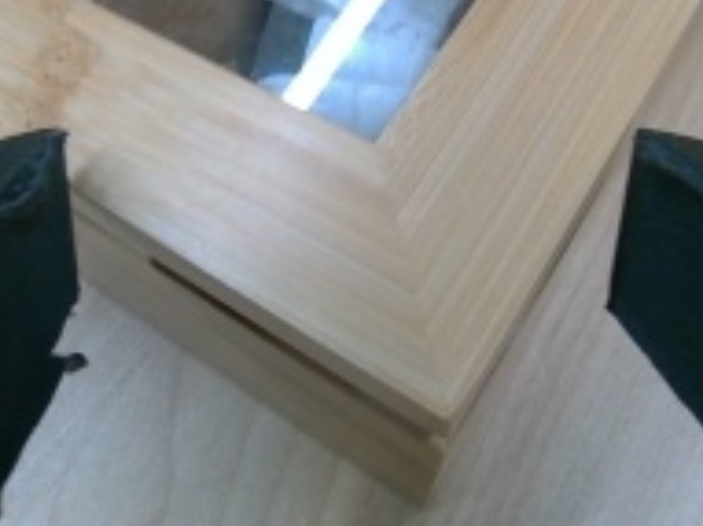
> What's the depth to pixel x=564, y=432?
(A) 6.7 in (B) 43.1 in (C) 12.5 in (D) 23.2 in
A
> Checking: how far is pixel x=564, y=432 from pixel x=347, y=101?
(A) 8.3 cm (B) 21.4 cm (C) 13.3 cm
A
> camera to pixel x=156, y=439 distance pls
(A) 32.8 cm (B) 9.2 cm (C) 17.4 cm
C
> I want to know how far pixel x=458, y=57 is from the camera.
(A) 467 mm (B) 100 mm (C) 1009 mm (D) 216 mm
B
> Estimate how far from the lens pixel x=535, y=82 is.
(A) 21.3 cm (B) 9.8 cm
B
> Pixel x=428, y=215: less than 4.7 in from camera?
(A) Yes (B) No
A
